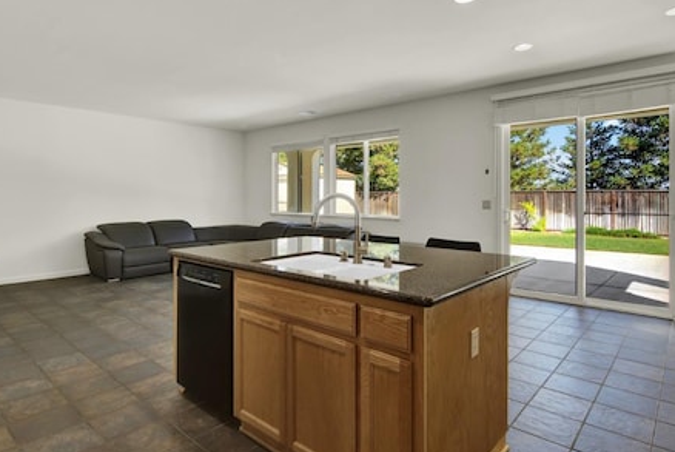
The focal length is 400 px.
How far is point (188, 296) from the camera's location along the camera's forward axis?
2.49 metres

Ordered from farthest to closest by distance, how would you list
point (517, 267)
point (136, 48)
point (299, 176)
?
point (299, 176) > point (136, 48) > point (517, 267)

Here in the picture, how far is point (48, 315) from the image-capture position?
4341mm

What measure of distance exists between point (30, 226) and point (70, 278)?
938mm

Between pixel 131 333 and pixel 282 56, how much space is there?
2950 millimetres

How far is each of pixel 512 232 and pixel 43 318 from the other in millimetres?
5229

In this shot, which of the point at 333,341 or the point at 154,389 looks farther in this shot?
the point at 154,389

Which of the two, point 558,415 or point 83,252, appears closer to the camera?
point 558,415

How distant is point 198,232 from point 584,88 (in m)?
6.43

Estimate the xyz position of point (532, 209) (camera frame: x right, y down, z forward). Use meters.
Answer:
(2.35, -0.22, 4.74)

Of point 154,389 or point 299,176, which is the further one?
point 299,176

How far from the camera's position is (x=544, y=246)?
15.6 feet

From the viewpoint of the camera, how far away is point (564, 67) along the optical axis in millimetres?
4059

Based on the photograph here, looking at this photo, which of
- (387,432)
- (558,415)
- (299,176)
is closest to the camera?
(387,432)

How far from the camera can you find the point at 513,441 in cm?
212

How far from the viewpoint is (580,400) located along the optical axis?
8.23ft

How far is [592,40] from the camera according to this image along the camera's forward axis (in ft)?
11.0

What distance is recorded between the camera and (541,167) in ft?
15.2

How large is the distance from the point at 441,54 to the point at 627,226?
271 cm

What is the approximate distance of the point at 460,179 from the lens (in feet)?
16.9

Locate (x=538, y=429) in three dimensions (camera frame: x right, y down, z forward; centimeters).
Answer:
(110, 109, 222)

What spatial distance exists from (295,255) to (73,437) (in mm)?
1478

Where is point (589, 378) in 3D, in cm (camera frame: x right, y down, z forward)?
(174, 104, 279)
